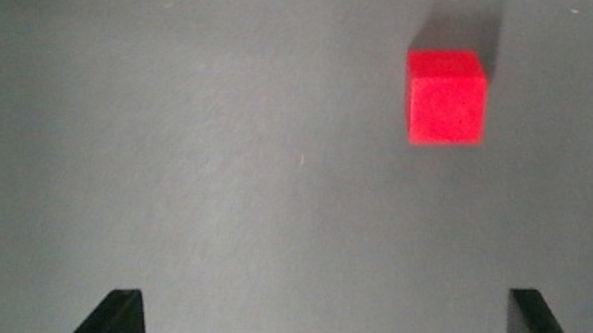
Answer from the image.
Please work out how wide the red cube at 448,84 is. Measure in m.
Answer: 0.036 m
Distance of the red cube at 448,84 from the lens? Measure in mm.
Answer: 283 mm
